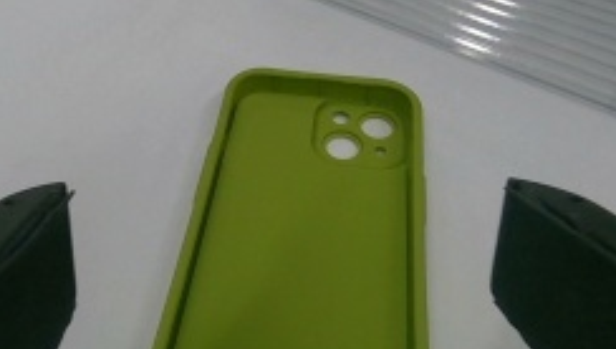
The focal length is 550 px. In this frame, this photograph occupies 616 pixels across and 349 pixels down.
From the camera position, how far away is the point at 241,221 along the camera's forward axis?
189 mm

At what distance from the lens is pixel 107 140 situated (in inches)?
8.26

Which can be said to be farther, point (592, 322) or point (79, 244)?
point (79, 244)

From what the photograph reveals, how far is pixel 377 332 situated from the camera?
16.8 cm

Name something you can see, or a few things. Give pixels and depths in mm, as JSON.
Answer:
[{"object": "case", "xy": [299, 294], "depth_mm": 173}]

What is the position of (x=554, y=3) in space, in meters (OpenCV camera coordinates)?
(0.116, -0.082, 0.282)

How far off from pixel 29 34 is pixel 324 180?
0.538 ft

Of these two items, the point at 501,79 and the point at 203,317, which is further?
the point at 501,79

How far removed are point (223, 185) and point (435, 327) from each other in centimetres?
8.4

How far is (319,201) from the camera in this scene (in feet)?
0.65

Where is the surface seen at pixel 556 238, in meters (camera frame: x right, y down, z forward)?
(0.037, 0.010, 0.088)

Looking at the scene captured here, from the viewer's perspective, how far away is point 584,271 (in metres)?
0.08

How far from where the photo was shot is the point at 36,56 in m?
0.24

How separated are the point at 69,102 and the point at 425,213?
15.0 centimetres

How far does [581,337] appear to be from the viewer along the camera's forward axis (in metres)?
0.08

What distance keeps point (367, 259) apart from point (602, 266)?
10.7 cm

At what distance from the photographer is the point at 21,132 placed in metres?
0.21

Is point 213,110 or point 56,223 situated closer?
point 56,223
